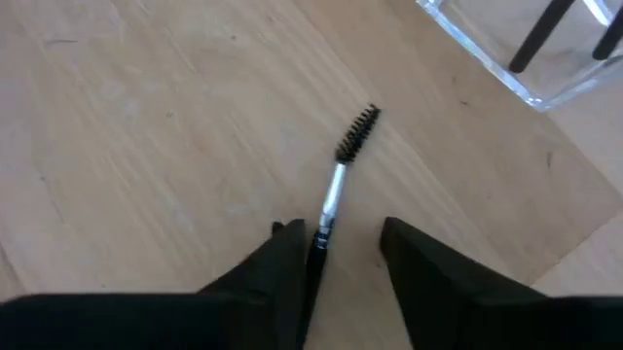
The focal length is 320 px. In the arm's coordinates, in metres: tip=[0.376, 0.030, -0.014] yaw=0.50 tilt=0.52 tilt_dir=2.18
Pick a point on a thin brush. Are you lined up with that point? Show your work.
Thin brush: pixel (335, 180)
Going straight down, the gripper lands at: (343, 230)
Gap right in the image ≈ -0.003 m
Gap up in the image ≈ 0.016 m
Image right, in the arm's axes = (cos(yaw), sin(yaw)) = (cos(0.50), sin(0.50)) = (0.878, 0.479)
Image up, in the arm's axes = (-sin(yaw), cos(yaw)) = (-0.479, 0.878)
Move = gap right * image right + gap up * image up = -0.003 * (0.878, 0.479) + 0.016 * (-0.479, 0.878) = (-0.010, 0.013) m
New position = tip + move = (0.376, 0.030) + (-0.010, 0.013) = (0.366, 0.043) m
Distance to move = sqrt((-0.010)^2 + 0.013^2) = 0.016 m
Lined up (within 0.02 m)? 0.016 < 0.02, so yes
